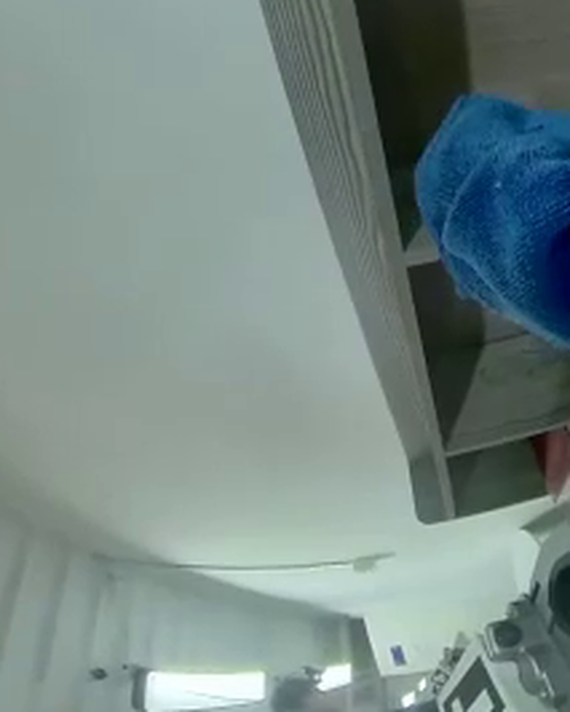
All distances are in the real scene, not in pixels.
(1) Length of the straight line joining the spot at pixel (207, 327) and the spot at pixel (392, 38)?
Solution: 399 millimeters
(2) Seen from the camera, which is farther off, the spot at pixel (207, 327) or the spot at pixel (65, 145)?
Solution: the spot at pixel (207, 327)
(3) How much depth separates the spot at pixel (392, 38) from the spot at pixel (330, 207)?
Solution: 132 millimeters
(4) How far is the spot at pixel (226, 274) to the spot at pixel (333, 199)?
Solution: 158 millimeters
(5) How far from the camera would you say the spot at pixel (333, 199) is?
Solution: 349 millimeters
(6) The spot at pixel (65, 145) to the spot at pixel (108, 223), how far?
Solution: 92 millimeters
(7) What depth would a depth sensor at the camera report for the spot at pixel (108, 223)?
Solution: 413 millimeters
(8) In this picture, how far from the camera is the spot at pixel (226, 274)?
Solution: 452 millimeters
